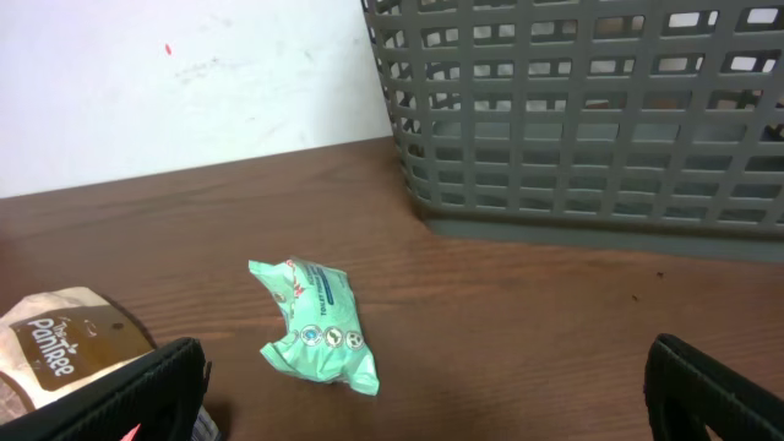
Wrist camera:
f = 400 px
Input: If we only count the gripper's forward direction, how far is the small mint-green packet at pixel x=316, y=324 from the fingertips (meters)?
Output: ~0.136 m
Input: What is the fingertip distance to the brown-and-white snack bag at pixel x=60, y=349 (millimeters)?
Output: ~300 mm
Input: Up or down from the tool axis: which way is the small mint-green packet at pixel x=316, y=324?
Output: down
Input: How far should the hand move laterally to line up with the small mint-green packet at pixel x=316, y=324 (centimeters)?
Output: 5.1 cm left
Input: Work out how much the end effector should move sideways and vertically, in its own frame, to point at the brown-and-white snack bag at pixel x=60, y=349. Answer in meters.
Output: 0.233 m left and 0.130 m down
